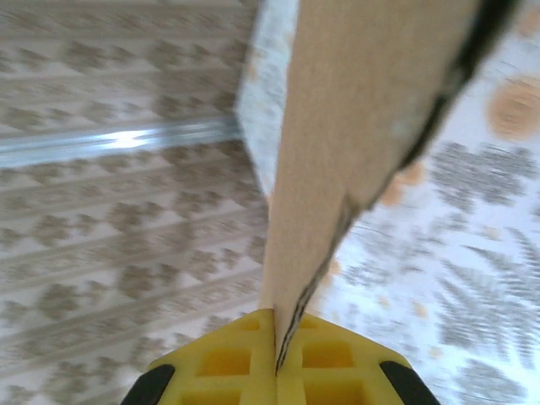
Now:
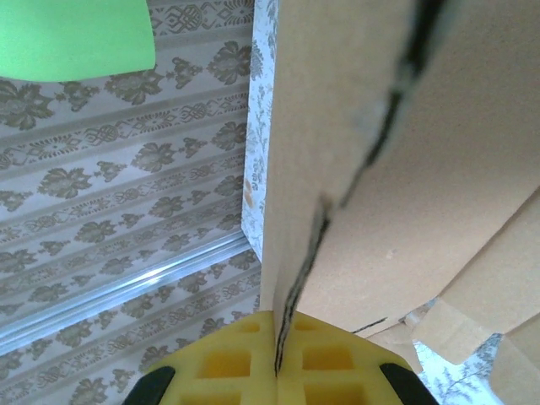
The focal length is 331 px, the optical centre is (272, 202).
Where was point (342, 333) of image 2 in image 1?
on the gripper
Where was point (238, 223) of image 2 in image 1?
[233, 106]
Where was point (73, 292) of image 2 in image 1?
[49, 128]
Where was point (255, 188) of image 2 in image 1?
[263, 56]
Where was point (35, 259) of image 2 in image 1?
[10, 68]
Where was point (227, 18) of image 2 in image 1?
out of view
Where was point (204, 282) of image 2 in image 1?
[186, 157]
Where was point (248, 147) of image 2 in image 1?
[266, 3]
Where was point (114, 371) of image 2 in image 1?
[80, 215]
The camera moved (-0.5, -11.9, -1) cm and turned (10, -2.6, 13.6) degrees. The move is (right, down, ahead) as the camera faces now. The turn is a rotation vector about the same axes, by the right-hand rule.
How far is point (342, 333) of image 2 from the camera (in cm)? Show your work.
Match in image 1: it moves with the camera, so can't triangulate
Estimated depth ≈ 7.5 cm
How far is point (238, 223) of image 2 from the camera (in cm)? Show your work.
Match in image 1: (233, 106)
Lens distortion: small
Without the rotation = (233, 106) rotated by (-10, 2.6, -13.6) degrees = (235, 176)
Parallax in y = 176 - 223 = -47 px
Pixels from centre = 176 - 202 = -26 px
Depth = (focal length * move down - pixels from centre * move ahead) / parallax = (331 * (-11.9) - (-26) * (-1)) / (-47) = (-3938.9 - 26) / (-47) = -3964.9 / (-47) = 84.4 cm
